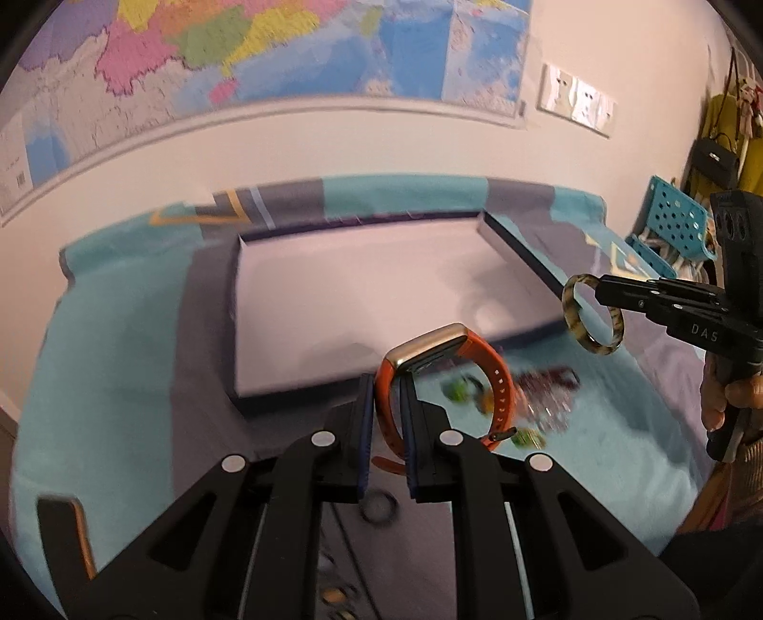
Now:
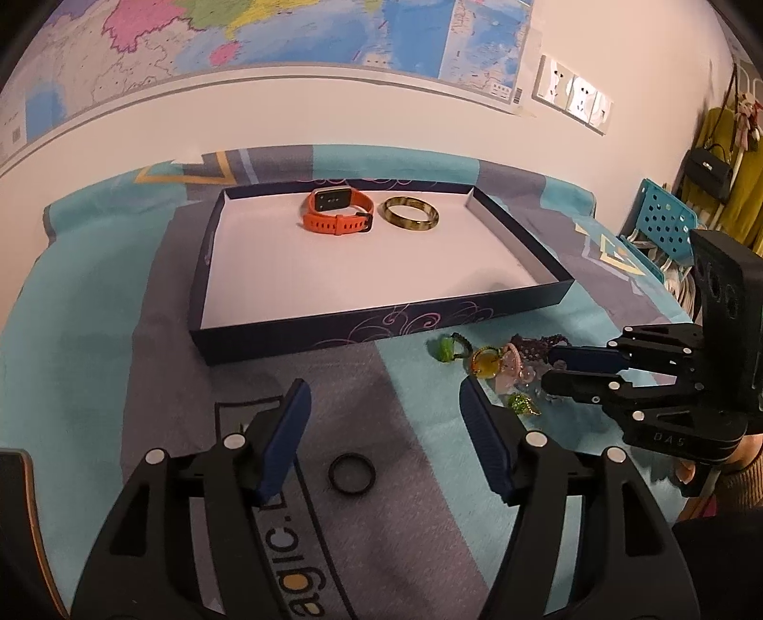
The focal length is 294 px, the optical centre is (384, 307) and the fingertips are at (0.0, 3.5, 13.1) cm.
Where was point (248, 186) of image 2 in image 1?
[263, 230]
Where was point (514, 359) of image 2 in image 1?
[522, 394]
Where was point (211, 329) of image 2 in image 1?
[248, 394]
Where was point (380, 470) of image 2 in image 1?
[402, 503]
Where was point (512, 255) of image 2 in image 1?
[522, 283]
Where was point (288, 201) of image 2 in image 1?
[303, 241]
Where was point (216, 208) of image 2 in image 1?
[234, 256]
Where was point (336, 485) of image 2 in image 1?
[365, 517]
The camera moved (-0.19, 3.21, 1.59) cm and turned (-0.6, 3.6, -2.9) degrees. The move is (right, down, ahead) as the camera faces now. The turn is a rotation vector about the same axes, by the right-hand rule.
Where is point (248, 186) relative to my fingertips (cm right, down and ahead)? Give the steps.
In image 1: (263, 230)
Lens distortion: too large to triangulate
Depth by eye ≈ 25.3 cm
Right of the camera ≈ -13.6 cm
Down from the camera ≈ -12.1 cm
Offset = (right, down, depth) - fingertips = (-13.6, -12.1, 25.3) - (0.0, 3.5, 13.1) = (-13.6, -15.6, 12.2) cm
Is that point where the fingertips would close? no
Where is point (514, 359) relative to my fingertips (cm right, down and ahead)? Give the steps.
In image 1: (522, 394)
Lens distortion: too large to triangulate
Depth by eye ≈ 16.3 cm
Right of the camera ≈ 7.9 cm
Down from the camera ≈ 3.1 cm
Offset = (right, down, depth) - fingertips = (7.9, 3.1, 16.3) - (0.0, 3.5, 13.1) = (7.9, -0.4, 3.2) cm
Is that point where the fingertips would close? no
